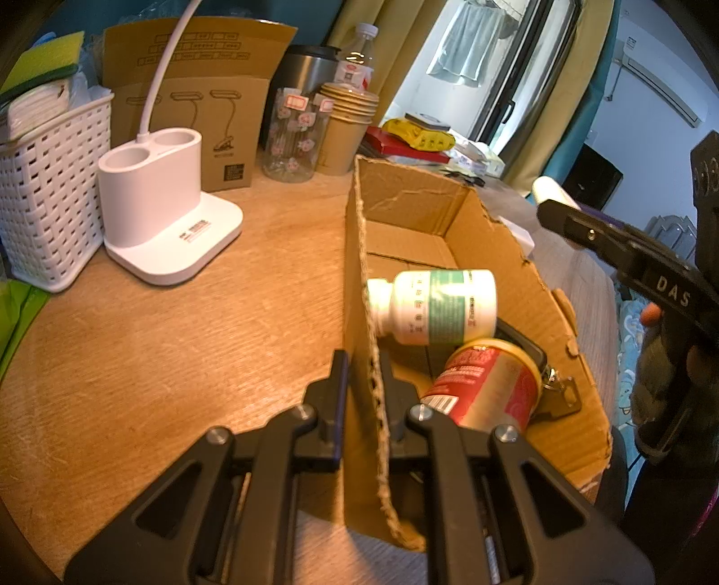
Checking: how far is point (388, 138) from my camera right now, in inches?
16.5
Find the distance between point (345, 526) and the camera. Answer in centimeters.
9.1
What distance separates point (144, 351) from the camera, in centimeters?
11.6
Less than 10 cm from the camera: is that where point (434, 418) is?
Yes.
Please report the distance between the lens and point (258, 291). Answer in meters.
0.173
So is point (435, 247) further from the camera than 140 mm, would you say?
Yes.
